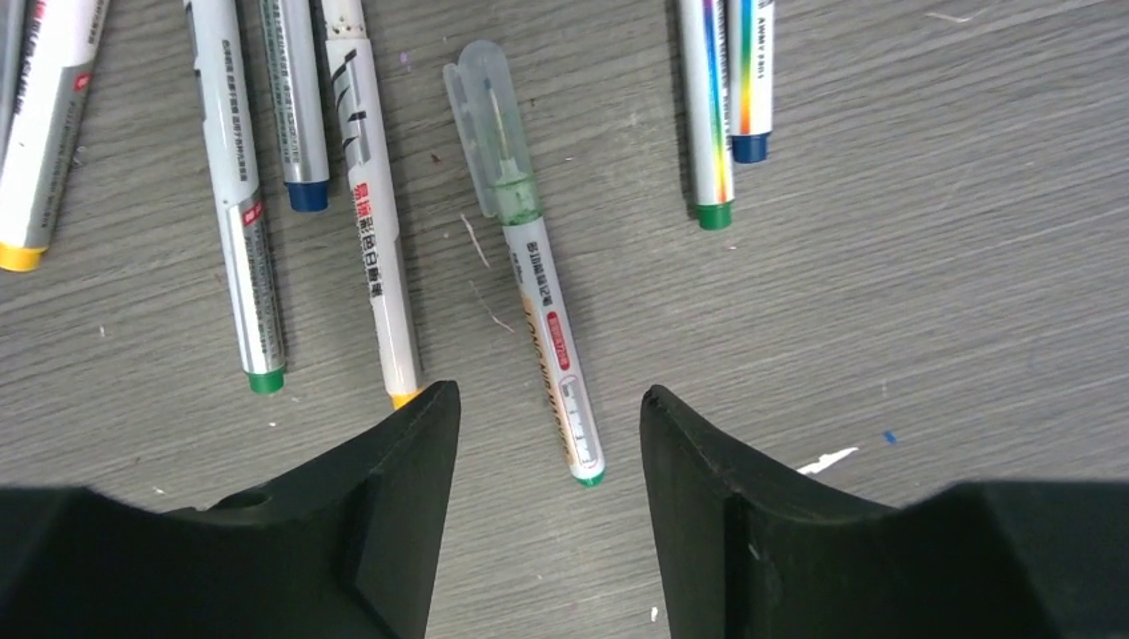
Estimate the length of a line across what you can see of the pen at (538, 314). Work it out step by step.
True span ≈ 13.1 cm
Edges: (468, 44), (583, 484)
Apparent span = √((583 - 468)² + (484 - 44)²) = 455 px
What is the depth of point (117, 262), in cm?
15.0
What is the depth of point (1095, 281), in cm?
19.2
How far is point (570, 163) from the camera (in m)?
0.154
